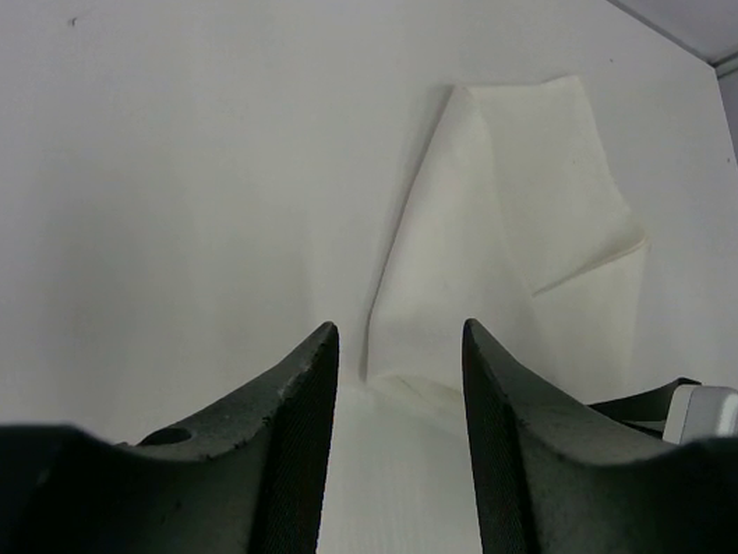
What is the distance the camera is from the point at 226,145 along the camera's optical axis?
0.28m

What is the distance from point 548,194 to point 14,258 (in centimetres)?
36.0

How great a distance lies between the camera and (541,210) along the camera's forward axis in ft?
1.39

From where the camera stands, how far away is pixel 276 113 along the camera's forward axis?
302mm

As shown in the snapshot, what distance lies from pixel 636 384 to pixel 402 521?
264mm

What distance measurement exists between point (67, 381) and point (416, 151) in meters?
0.24

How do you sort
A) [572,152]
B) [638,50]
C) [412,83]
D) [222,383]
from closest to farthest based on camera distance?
[222,383], [412,83], [572,152], [638,50]

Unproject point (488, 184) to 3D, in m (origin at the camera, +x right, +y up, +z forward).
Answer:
(0.085, 0.065, 0.382)

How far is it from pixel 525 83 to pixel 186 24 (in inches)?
11.03

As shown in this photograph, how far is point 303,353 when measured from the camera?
0.12 meters

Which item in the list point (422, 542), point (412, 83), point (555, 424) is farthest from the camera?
point (412, 83)

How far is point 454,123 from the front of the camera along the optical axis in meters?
0.37

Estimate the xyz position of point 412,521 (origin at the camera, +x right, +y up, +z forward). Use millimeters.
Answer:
(24, -133, 300)

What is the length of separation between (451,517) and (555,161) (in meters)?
0.29

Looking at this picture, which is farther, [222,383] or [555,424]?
[222,383]

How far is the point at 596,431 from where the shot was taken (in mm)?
75

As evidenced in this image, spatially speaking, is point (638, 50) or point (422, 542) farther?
point (638, 50)

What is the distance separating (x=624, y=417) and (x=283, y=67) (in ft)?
0.91

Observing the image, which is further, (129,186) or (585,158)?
(585,158)

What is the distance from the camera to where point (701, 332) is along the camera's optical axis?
1.771 ft

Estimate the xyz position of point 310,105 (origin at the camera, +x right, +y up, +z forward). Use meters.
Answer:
(-0.034, 0.099, 0.316)

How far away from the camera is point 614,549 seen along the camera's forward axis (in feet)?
0.16

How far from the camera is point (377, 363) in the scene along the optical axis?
0.30 metres
